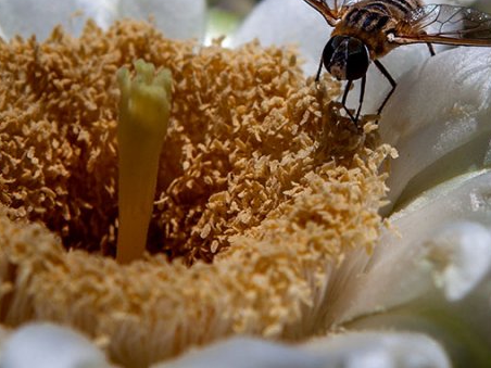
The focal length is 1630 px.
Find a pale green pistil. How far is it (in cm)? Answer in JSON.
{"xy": [140, 151], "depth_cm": 15.9}
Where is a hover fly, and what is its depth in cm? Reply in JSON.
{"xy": [386, 25], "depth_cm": 15.8}
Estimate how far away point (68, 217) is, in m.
0.168
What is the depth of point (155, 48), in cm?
17.0
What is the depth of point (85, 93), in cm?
16.9
